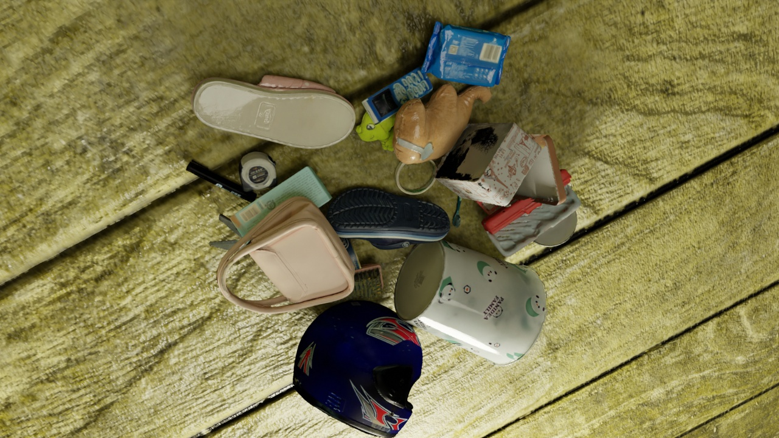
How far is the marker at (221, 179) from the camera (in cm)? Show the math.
Edges: (188, 164), (254, 199)
True span across the line of sight ≈ 13.5 cm
Apparent span = √((254 - 188)² + (199 - 164)²) = 75 px
Focal length ≈ 560 px
Distance from the camera = focal length · true span / apparent span = 560 · 13.5 / 75 = 100.8 cm
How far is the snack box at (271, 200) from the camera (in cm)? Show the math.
Edges: (240, 235), (321, 181)
True span across the line of sight ≈ 17.8 cm
Apparent span = √((321 - 240)² + (235 - 181)²) = 97 px
Distance from the camera = focal length · true span / apparent span = 560 · 17.8 / 97 = 102.8 cm
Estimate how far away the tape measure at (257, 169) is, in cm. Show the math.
Edges: (257, 151), (257, 190)
True span across the line of sight ≈ 7.0 cm
Apparent span = 190 - 151 = 39 px
Distance from the camera = focal length · true span / apparent span = 560 · 7.0 / 39 = 100.5 cm
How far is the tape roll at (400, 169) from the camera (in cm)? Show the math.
Edges: (394, 178), (436, 178)
True span across the line of sight ≈ 8.2 cm
Apparent span = 436 - 394 = 42 px
Distance from the camera = focal length · true span / apparent span = 560 · 8.2 / 42 = 109.3 cm
